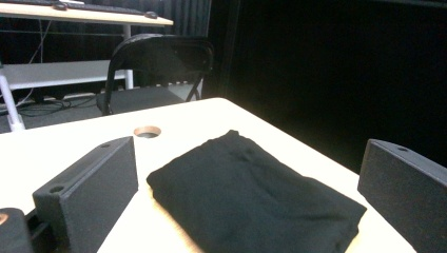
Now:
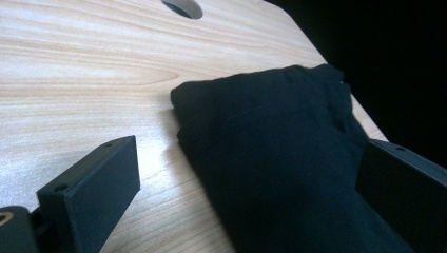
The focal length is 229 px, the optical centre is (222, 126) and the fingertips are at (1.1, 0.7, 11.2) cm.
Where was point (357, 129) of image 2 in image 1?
[258, 156]
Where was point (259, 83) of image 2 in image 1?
[183, 157]
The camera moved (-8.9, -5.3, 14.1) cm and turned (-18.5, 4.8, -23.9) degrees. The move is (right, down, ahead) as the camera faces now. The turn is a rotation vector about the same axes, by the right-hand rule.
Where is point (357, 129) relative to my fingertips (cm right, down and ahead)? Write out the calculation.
In image 1: (258, 156)
Lens distortion: small
With the camera's turn undone = (258, 156) rotated by (18.5, -4.8, 23.9) degrees = (239, 92)
Shift in x = 239 - 357 = -118 px
Pixels from centre = 239 - 222 = 17 px
Depth = (focal length × move right - pixels from centre × move ahead) / shift = (229 × (-8.9) - 17 × 14.1) / (-118) = (-2038.1 - 239.7) / (-118) = -2277.8 / (-118) = 19.3 cm
Right of the camera = (x - centre x) × depth / focal length = (357 - 222) × 19.3 / 229 = 11.4 cm
Down from the camera = (y - centre y) × depth / focal length = (129 - 126) × 19.3 / 229 = 0.3 cm
From the fingertips = (right, down, depth) - fingertips = (11.4, 0.3, 19.3) - (1.1, 0.7, 11.2) = (10.3, -0.4, 8.1) cm
If I closed now, would that point be between the fingertips? no
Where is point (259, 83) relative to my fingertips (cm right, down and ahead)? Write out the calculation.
In image 1: (183, 157)
Lens distortion: small
With the camera's turn undone = (183, 157) rotated by (18.5, -4.8, 23.9) degrees = (168, 61)
Shift in x = 168 - 259 = -91 px
Pixels from centre = 168 - 222 = -54 px
Depth = (focal length × move right - pixels from centre × move ahead) / shift = (229 × (-8.9) - (-54) × 14.1) / (-91) = (-2038.1 - (-761.4)) / (-91) = -1276.7 / (-91) = 14.0 cm
Right of the camera = (x - centre x) × depth / focal length = (259 - 222) × 14.0 / 229 = 2.3 cm
Down from the camera = (y - centre y) × depth / focal length = (83 - 126) × 14.0 / 229 = -2.6 cm
From the fingertips = (right, down, depth) - fingertips = (2.3, -2.6, 14.0) - (1.1, 0.7, 11.2) = (1.2, -3.3, 2.8) cm
If I closed now, would that point be between the fingertips? no
